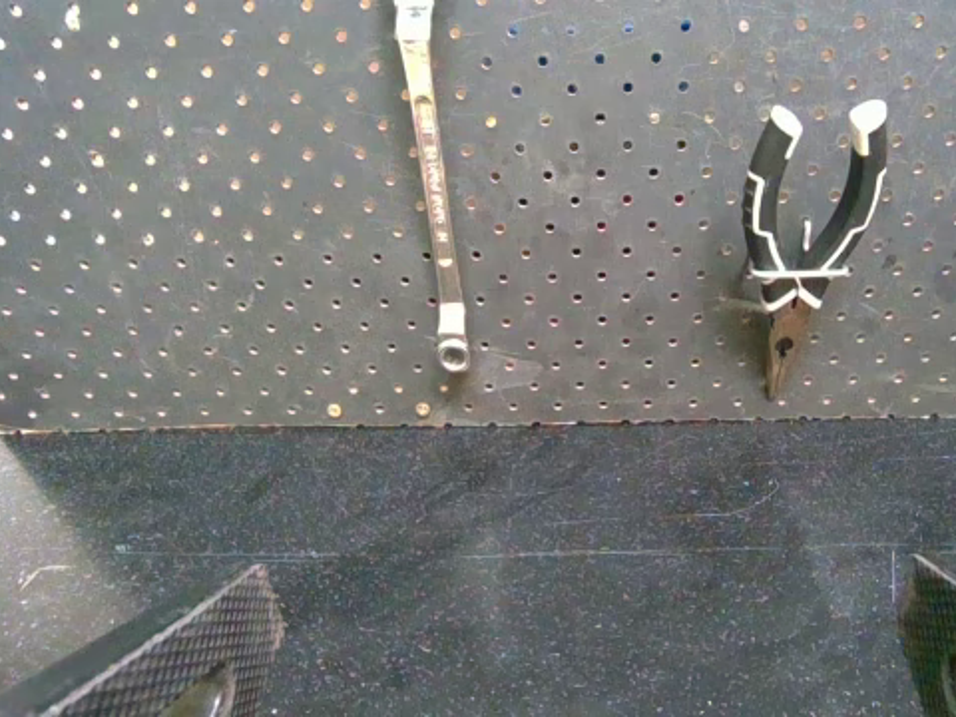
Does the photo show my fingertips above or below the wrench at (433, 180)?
below
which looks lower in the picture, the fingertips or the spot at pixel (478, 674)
the spot at pixel (478, 674)
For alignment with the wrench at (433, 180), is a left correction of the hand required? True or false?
true
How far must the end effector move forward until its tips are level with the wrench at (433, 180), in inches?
~9.2 inches
